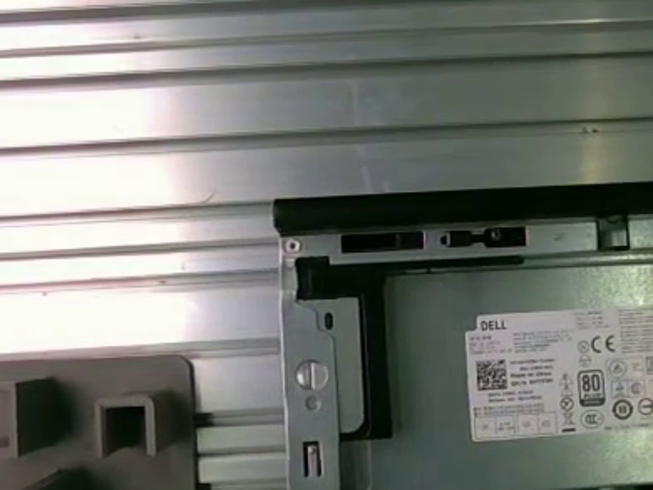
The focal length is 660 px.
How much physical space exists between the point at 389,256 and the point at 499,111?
0.212 m

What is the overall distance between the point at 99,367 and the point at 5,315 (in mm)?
64

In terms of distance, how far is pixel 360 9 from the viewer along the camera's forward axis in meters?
0.402

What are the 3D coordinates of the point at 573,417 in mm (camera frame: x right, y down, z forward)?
(84, 58, 216)

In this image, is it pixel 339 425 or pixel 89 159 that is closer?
pixel 339 425

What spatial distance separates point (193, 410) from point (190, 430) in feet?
0.037

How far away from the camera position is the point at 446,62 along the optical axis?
397 mm

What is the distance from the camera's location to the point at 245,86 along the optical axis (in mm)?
398

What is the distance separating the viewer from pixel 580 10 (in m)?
0.399

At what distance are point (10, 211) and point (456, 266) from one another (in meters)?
0.284

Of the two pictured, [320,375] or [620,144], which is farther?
[620,144]

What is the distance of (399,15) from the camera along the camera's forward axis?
401 millimetres

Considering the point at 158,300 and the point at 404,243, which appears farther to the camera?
the point at 158,300

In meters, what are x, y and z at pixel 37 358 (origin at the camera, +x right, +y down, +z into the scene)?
(-0.164, 0.065, 0.378)

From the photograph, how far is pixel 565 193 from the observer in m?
0.213

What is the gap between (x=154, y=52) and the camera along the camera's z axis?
402 mm

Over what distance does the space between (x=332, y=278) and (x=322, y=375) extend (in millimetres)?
31

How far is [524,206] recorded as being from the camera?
213mm

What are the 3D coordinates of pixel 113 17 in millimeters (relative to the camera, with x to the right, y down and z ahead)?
(-124, -132, 405)

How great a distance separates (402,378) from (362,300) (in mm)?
31

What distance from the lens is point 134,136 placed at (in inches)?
15.58
